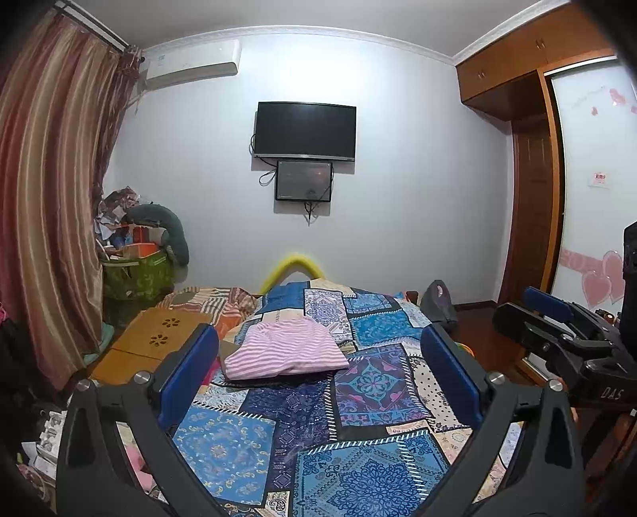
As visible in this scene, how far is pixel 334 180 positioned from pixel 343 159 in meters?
0.175

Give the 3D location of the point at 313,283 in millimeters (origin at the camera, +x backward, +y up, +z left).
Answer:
(-1125, -120, 23)

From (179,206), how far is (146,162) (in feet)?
1.695

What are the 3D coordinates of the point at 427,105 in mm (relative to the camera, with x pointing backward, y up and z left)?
(-1648, 1294, -928)

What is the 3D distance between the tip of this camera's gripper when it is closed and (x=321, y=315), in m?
0.814

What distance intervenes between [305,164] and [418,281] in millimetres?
1347

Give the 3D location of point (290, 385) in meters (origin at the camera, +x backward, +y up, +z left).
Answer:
(-0.534, -0.314, 0.069)

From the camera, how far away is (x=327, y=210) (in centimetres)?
178.6

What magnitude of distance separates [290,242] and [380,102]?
1.330 meters

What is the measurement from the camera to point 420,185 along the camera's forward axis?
1811 mm

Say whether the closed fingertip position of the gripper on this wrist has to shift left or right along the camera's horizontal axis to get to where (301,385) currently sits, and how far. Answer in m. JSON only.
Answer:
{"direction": "left", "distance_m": 0.041}

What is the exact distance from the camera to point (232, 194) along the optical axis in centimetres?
167.9

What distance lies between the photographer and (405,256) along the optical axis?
1944 mm

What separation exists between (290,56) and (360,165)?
43.04 inches

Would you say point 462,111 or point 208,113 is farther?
point 462,111

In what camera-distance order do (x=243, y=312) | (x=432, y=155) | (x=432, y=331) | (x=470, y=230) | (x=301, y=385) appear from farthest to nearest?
1. (x=470, y=230)
2. (x=432, y=155)
3. (x=243, y=312)
4. (x=301, y=385)
5. (x=432, y=331)

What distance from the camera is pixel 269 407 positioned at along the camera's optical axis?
17.65 inches

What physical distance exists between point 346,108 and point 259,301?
145.1cm

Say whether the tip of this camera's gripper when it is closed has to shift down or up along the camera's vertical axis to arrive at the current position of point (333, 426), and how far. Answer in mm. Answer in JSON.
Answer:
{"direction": "down", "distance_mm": 292}

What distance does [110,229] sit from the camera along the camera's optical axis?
4.240 ft

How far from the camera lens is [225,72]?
4.608 feet

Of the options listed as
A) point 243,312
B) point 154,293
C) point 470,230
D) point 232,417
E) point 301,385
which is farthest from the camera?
point 470,230

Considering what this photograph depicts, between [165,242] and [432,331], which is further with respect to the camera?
[165,242]

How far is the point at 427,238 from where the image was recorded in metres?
1.930

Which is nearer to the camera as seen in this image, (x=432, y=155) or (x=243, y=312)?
(x=243, y=312)

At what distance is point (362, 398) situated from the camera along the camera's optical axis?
1.531ft

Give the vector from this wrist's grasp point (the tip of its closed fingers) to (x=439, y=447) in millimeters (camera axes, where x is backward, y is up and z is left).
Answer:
(-158, -296, -211)
